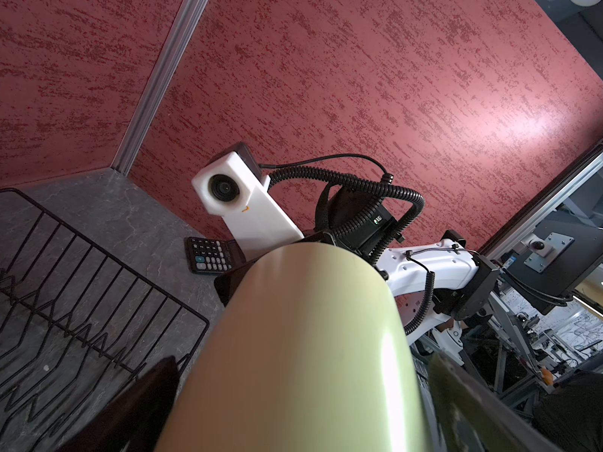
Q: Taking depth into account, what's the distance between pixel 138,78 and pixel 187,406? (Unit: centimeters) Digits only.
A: 76.8
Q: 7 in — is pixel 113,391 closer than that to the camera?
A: Nope.
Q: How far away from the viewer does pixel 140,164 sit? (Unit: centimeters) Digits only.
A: 76.7
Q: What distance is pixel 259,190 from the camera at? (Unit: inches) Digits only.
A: 7.0
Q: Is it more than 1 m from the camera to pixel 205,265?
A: Nope.
